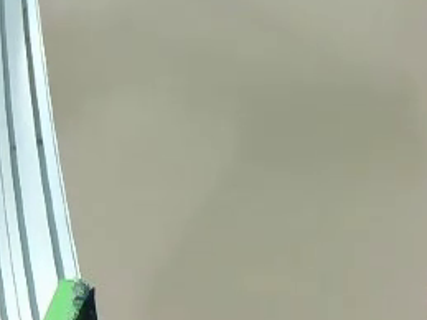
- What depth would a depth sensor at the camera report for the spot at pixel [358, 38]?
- 45.5 cm
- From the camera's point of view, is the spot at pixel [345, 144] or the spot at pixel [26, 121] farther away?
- the spot at pixel [26, 121]
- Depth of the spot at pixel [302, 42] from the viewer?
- 45.6 cm
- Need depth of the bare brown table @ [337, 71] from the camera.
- 44.0 cm
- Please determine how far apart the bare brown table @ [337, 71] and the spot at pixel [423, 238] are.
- 14.5 cm
